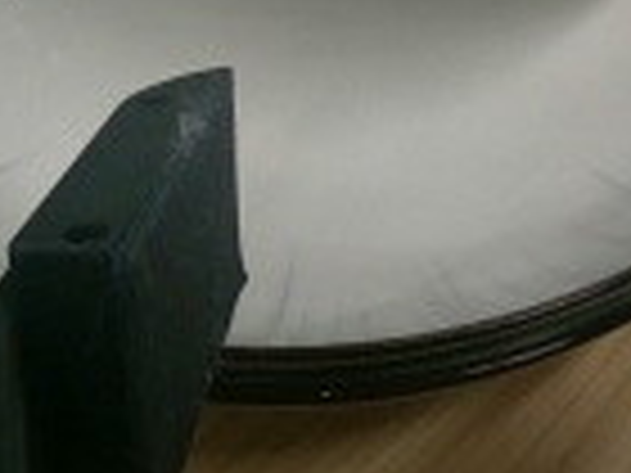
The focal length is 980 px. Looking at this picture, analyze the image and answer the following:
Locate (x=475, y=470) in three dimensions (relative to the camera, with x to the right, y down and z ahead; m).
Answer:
(0.023, 0.032, 0.140)

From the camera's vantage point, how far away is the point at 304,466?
14.2cm

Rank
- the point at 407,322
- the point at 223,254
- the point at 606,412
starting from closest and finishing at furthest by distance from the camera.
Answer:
the point at 223,254 < the point at 407,322 < the point at 606,412

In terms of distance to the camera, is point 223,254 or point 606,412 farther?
point 606,412

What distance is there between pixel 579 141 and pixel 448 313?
45 millimetres

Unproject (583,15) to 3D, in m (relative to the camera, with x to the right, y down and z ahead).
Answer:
(0.047, -0.038, 0.164)

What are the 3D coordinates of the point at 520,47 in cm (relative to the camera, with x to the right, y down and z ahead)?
(3.5, -3.2, 16.3)

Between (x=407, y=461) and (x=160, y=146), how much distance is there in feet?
0.249

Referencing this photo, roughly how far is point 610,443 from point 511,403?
0.049 ft

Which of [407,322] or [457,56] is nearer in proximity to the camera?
[407,322]

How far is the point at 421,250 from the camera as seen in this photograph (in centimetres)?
14.2

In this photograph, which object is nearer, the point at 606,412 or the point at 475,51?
the point at 606,412

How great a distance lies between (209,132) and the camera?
3.43 inches

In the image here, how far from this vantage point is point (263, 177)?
0.502 feet

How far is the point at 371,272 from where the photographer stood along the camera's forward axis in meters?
0.138

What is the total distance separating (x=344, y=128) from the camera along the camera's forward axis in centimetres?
15.8

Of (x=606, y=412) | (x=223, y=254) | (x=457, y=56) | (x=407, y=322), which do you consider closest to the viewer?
(x=223, y=254)

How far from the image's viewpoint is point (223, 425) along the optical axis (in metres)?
0.146

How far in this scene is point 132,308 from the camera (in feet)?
0.232

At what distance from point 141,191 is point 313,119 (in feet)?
0.281

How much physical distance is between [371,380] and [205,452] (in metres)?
0.042

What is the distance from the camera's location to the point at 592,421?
0.141 meters

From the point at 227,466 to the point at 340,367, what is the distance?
42mm
